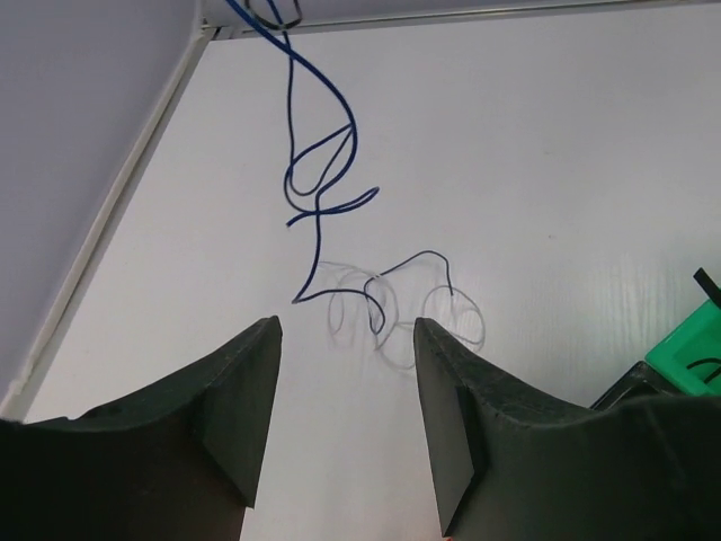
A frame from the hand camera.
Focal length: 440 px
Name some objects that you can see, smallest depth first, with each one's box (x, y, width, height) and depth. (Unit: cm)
1. green plastic box: [646, 300, 75, 96]; 24.7 cm
2. blue cable: [226, 0, 227, 335]; 45.0 cm

